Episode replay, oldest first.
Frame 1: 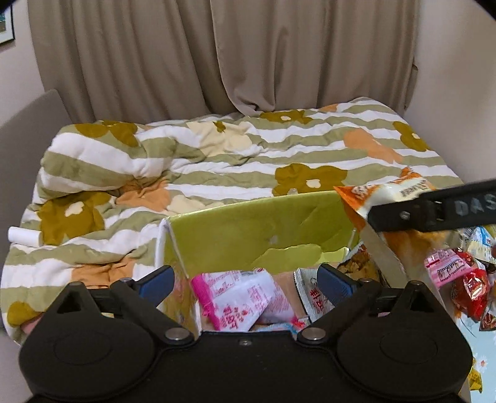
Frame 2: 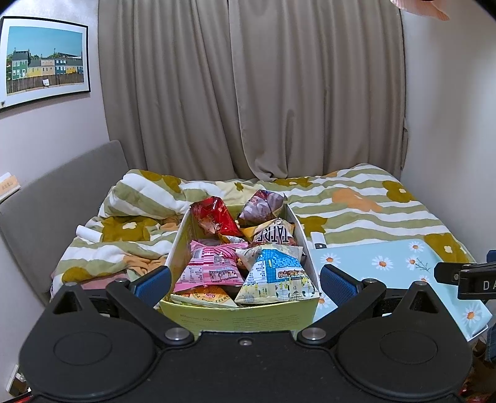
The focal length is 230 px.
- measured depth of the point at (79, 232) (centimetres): 76.7
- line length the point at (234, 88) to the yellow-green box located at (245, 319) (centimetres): 130.3
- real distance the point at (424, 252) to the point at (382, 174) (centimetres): 95.8
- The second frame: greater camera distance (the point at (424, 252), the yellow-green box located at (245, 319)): point at (424, 252)
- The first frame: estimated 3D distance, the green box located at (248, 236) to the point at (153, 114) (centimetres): 107.6
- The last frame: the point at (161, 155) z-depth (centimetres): 144.1
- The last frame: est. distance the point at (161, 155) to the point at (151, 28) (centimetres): 89.8
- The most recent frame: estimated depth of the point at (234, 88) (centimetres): 123.6
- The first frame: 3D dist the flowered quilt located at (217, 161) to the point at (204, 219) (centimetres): 56.7
